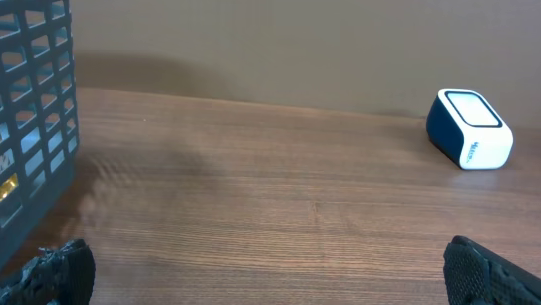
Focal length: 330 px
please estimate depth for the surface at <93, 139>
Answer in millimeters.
460 millimeters
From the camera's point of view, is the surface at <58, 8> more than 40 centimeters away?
Nope
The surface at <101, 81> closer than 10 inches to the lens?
Nope
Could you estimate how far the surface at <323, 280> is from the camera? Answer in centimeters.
29.3 centimeters
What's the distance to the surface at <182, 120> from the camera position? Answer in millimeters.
535 millimeters
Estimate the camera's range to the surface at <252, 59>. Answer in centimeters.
58.9 centimeters
